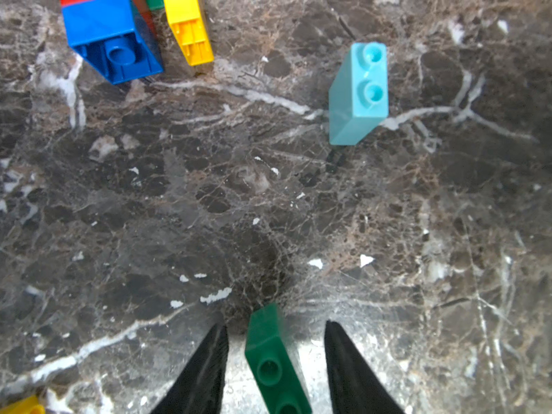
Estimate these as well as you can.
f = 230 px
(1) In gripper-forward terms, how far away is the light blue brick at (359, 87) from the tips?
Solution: 0.048 meters
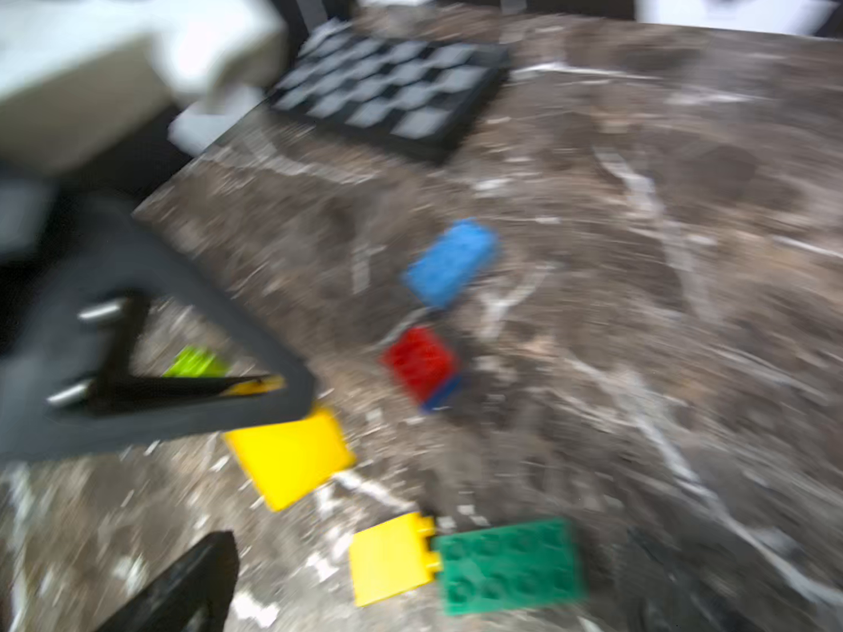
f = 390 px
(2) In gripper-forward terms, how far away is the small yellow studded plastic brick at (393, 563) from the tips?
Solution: 0.066 meters
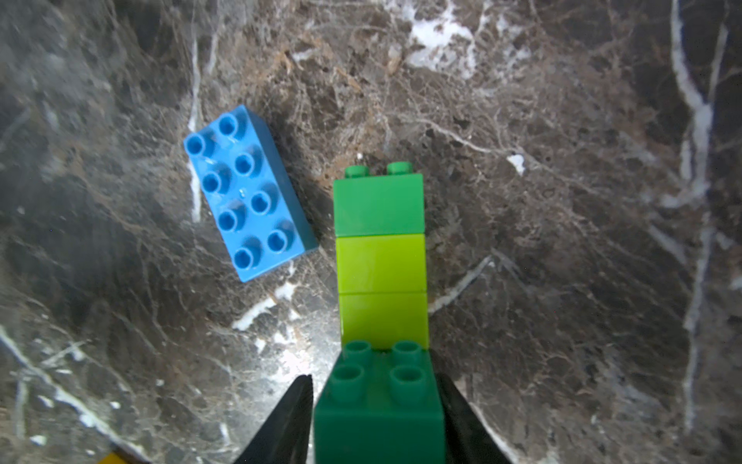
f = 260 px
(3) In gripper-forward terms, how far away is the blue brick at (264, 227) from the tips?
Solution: 0.037 meters
